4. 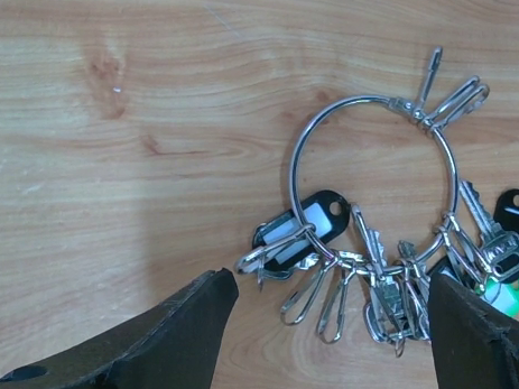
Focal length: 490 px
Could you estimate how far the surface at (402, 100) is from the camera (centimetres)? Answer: That's 22.3 cm.
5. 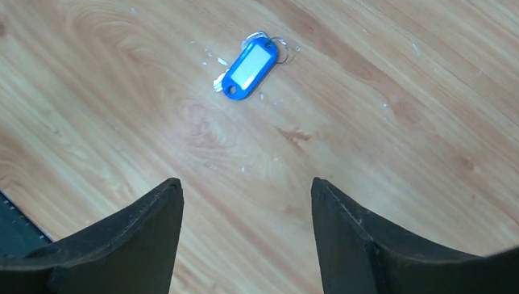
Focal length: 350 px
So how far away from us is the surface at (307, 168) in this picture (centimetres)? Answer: The surface at (307, 168) sits about 24.4 cm away.
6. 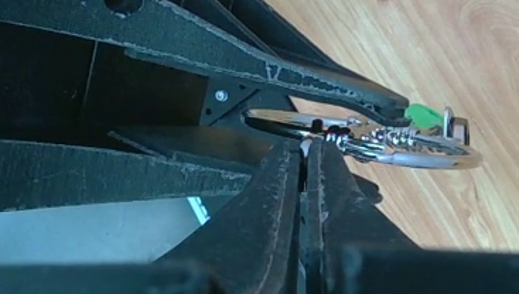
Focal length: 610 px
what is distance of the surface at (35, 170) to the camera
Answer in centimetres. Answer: Around 15.7 cm.
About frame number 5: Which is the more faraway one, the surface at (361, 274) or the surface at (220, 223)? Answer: I think the surface at (220, 223).
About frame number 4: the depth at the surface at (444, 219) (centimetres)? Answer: Approximately 22.4 cm.
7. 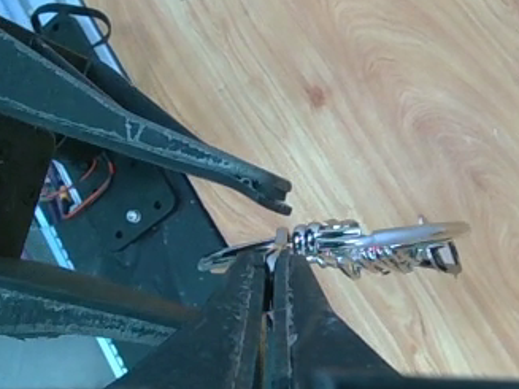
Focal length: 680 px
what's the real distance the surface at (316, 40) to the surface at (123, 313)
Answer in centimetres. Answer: They're about 37.2 cm apart.
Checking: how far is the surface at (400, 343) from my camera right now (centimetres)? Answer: The depth is 45.4 cm.
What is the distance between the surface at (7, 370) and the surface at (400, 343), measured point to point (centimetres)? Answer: roughly 32.5 cm
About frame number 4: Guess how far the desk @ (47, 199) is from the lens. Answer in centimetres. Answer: The depth is 20.5 cm.
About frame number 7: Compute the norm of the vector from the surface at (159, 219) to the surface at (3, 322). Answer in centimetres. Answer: About 37.3 cm, straight-line.
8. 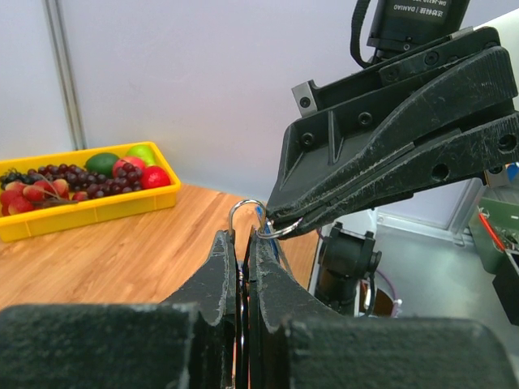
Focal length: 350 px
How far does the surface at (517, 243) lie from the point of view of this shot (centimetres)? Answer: 78.7 cm or so.
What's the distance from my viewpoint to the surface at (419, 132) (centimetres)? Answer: Looks like 14.9 cm.
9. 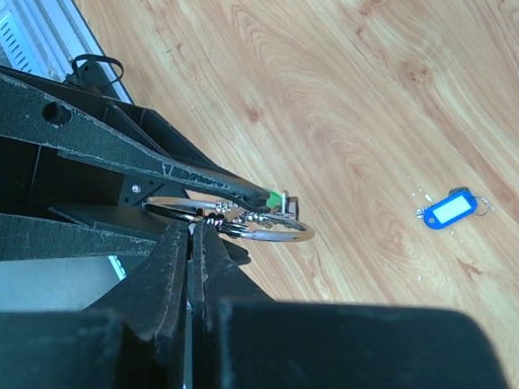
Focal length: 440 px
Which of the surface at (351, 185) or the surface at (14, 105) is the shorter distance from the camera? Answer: The surface at (14, 105) sits closer.
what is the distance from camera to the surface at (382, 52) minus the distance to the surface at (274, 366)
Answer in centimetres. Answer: Depth difference is 43.5 cm.
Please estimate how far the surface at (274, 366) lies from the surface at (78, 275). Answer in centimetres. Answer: roughly 56.6 cm
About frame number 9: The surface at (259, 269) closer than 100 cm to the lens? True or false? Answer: true
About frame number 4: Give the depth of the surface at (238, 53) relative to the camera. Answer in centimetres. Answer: The surface at (238, 53) sits about 22.0 cm away.
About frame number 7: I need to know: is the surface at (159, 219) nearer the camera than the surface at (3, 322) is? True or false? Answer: false
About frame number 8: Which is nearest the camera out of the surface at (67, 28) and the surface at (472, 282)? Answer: Should be the surface at (472, 282).
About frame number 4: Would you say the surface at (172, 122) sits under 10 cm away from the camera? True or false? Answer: false
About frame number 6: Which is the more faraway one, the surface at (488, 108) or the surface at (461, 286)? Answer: The surface at (488, 108), it's more distant.
